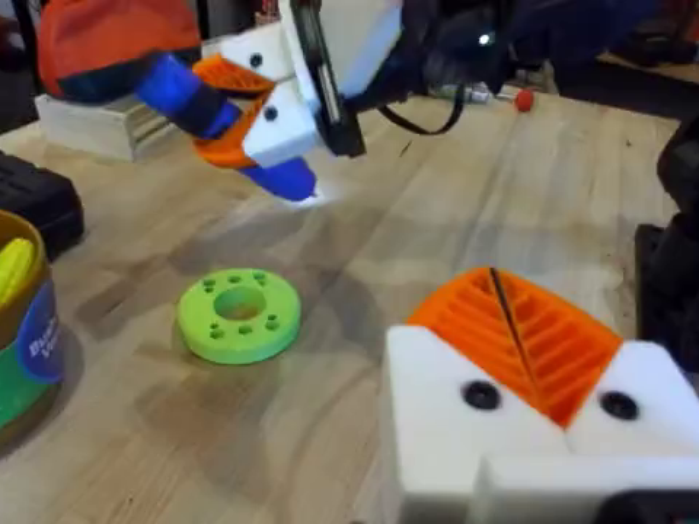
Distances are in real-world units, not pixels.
how far apart the spot at pixel (315, 402) and the spot at pixel (625, 139) -> Somewhere around 64.9 cm.
how far apart the spot at pixel (3, 98) and the spot at pixel (506, 246) -> Somewhere around 307.8 cm.
how far apart the spot at pixel (310, 73) and the spot at pixel (57, 179) -> Somewhere around 23.4 cm.
Camera distance of the spot at pixel (637, 166)? -> Estimated at 68.9 cm.
